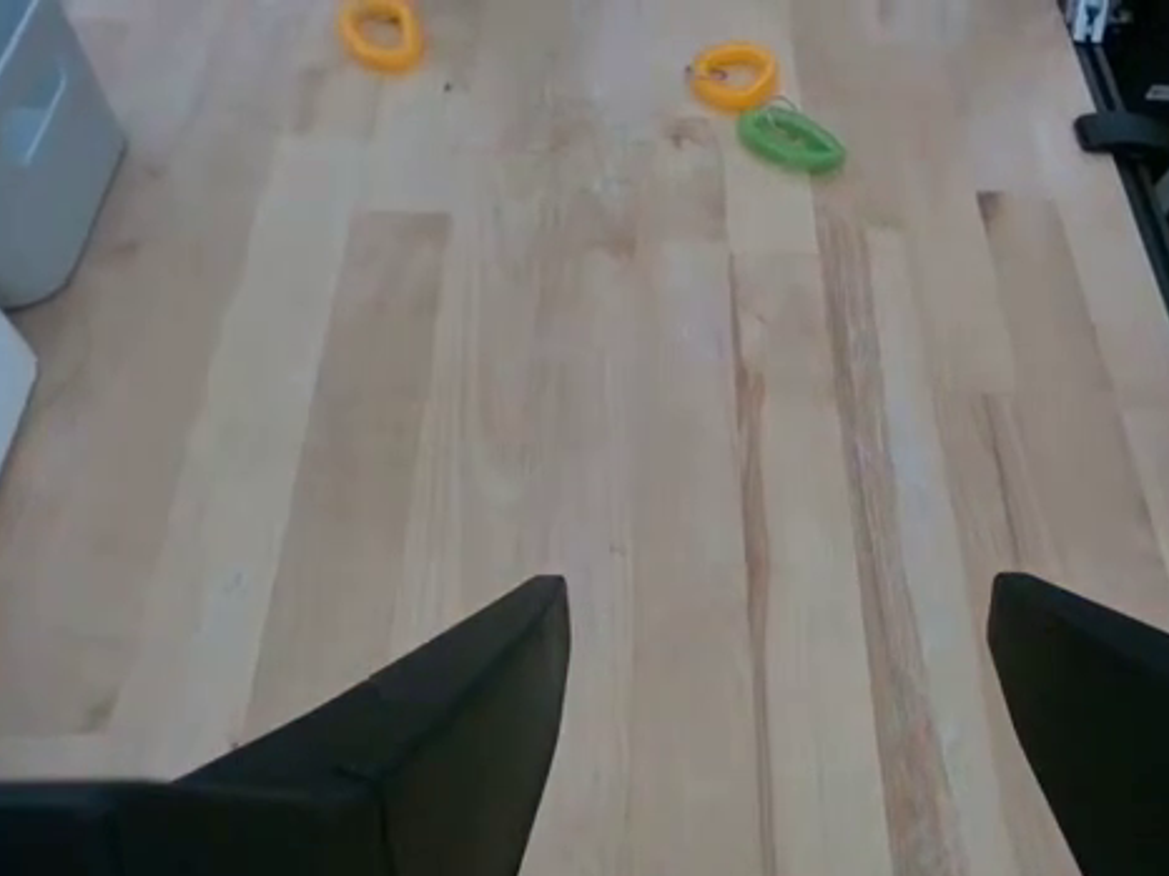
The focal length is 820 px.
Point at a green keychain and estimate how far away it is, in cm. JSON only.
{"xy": [786, 139], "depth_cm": 44.7}
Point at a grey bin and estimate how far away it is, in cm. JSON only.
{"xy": [28, 237], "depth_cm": 33.6}
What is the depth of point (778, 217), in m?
0.42
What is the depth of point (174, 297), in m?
0.37
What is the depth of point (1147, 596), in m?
0.35
